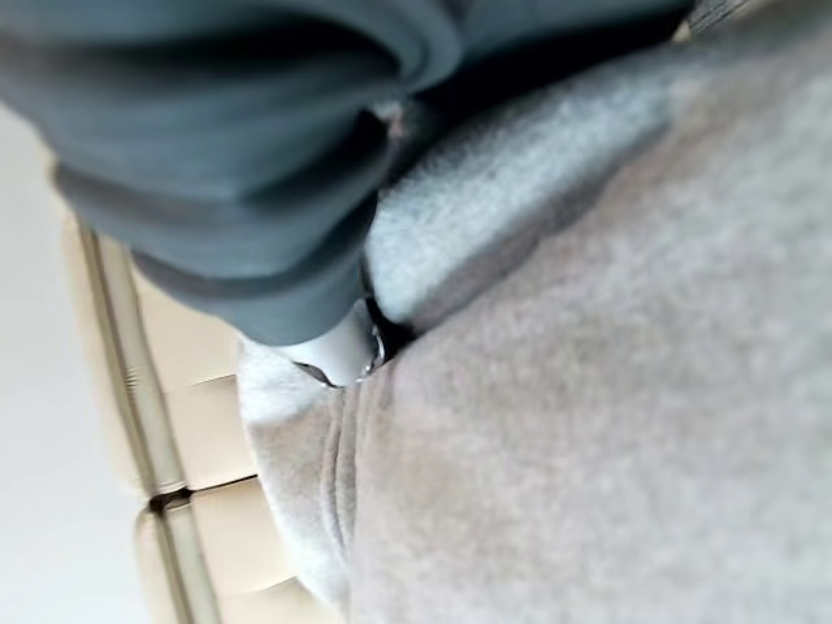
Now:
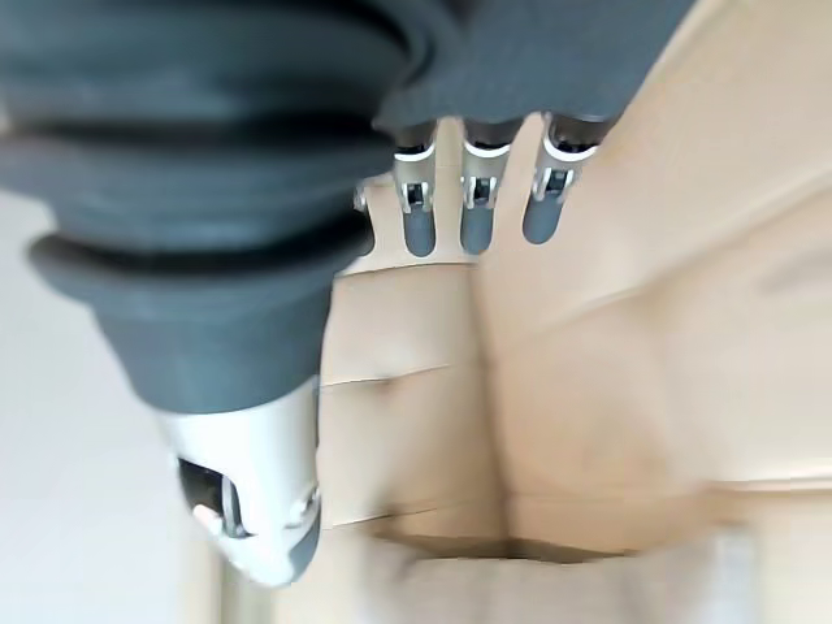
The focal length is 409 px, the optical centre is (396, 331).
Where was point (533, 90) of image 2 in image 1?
moved
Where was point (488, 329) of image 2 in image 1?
hidden
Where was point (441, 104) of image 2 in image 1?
moved
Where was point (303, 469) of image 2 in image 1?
on the gripper
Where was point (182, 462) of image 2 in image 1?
on the gripper
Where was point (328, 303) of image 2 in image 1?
on the gripper
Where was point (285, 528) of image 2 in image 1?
on the gripper
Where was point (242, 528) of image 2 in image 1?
on the gripper
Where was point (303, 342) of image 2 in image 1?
on the gripper
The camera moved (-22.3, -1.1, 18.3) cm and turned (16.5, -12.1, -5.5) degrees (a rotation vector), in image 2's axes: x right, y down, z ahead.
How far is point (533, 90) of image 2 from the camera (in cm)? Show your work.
Match in image 1: it moved, so can't triangulate
Depth by eye ≈ 6.5 cm
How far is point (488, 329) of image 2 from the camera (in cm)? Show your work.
Match in image 1: hidden, so can't triangulate
Depth by eye ≈ 79.2 cm
